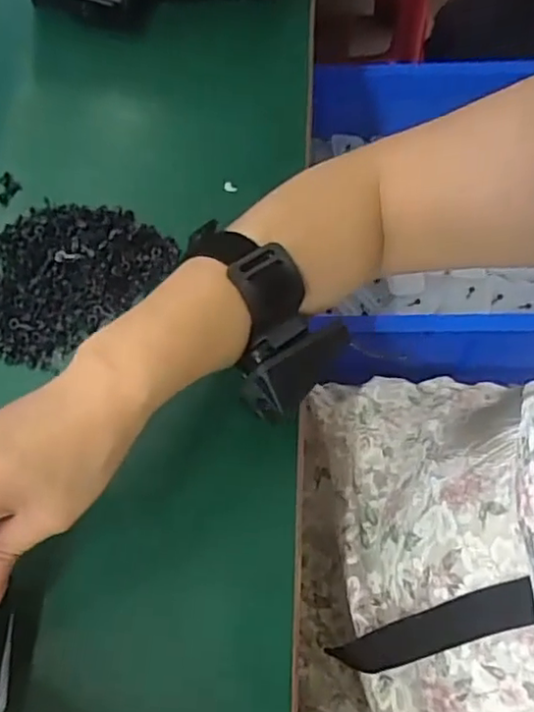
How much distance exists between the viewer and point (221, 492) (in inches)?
14.85

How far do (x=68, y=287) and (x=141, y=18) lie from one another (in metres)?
0.30

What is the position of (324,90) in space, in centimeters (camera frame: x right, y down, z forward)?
(6.5, -32.7, 81.2)

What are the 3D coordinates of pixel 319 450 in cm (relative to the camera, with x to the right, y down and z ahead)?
(3.8, 7.8, 49.5)

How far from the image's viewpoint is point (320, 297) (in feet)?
1.13

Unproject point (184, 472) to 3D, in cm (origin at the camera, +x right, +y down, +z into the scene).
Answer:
(-5.3, 7.3, 36.7)

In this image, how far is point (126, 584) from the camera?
33.5 cm

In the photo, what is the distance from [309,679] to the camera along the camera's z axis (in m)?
0.41

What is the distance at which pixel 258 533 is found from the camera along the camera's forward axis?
0.38 m

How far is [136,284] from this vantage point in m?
0.42

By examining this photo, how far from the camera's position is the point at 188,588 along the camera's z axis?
354 millimetres

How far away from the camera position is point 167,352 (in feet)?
0.93

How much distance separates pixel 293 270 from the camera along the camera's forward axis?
323 millimetres

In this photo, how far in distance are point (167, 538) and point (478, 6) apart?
33.01 inches
